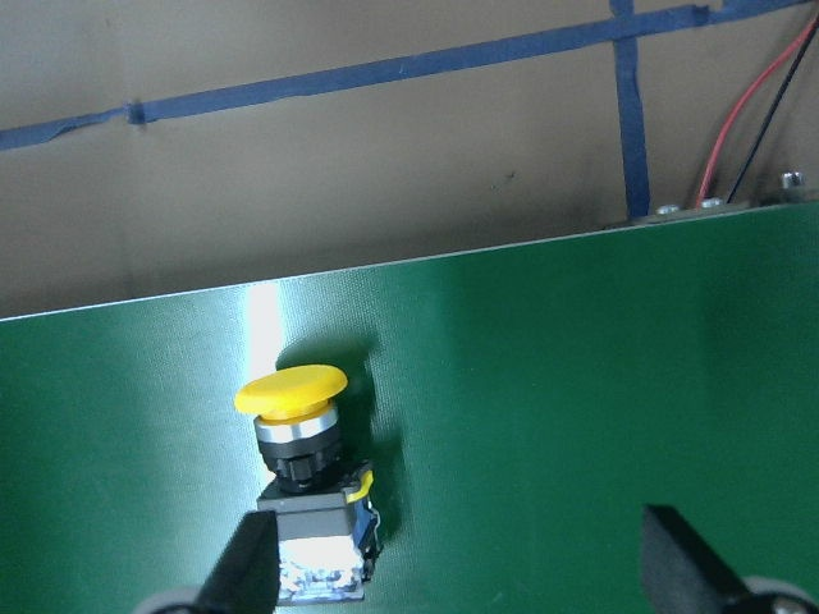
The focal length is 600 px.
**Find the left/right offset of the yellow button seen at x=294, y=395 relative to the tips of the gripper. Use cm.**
left by 5.2 centimetres

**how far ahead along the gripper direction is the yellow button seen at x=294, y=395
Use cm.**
4.7 centimetres

